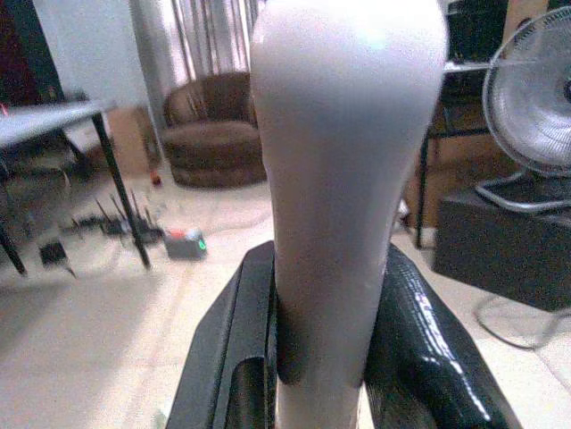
1. How far off is the spot at pixel <547, 161> from whoever took this picture?
Depth: 99.3 centimetres.
2. How far is the spot at pixel <551, 27> from me, looking through this camera?
Roughly 92.7 centimetres from the viewpoint.
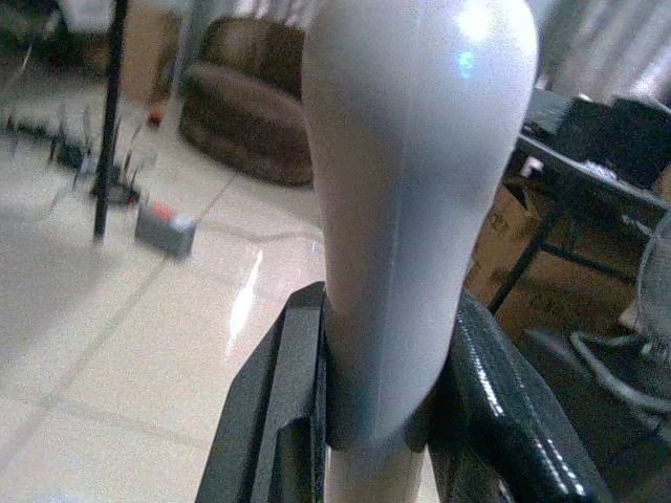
3. How far off is the spot at pixel <17, 335> from whoever took this picture?
Depth: 83.3 centimetres.
4. How far is the spot at pixel <125, 344> from me, looking through this camera?
Roughly 90.3 centimetres from the viewpoint.
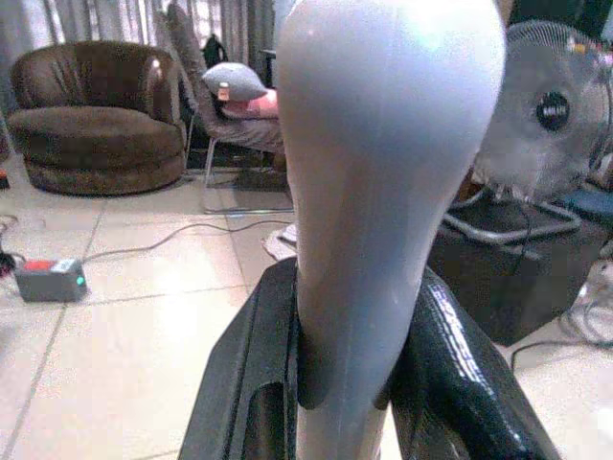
5. How far off is the spot at pixel <97, 356> from whoever took this picture?
Depth: 92.7 centimetres.
6. How far is the spot at pixel <447, 337> from me, looking through this camera?
Roughly 6.2 centimetres from the viewpoint.
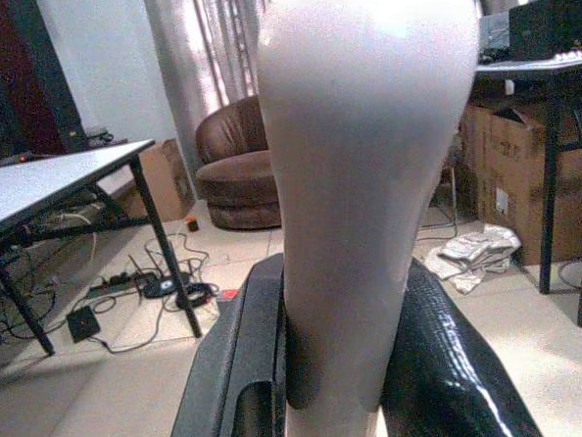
7. How far off is the spot at pixel <301, 335> from whoever took this picture?
Depth: 6.8 centimetres.
8. How far is the spot at pixel <392, 319> from me, looking through this camera?
Roughly 6.5 centimetres from the viewpoint.
